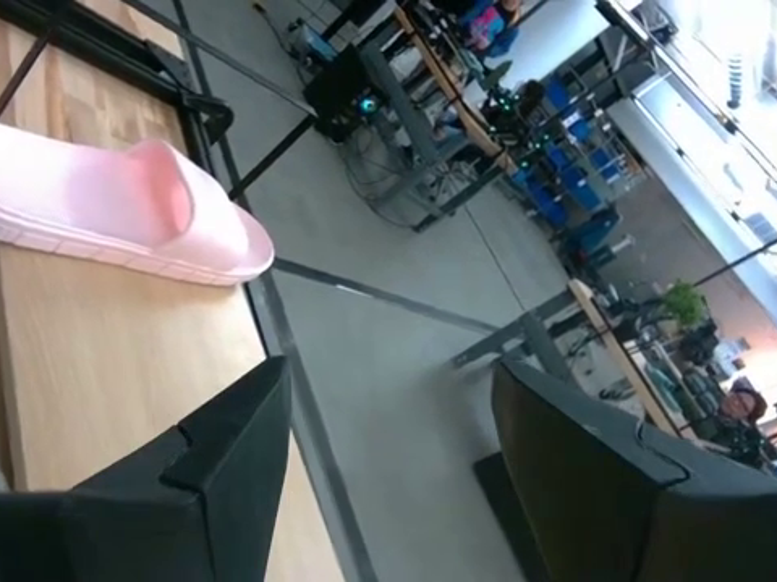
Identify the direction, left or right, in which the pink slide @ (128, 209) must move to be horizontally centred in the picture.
Right

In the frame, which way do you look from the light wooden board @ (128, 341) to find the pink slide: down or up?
Up

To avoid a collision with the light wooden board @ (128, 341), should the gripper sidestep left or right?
Right

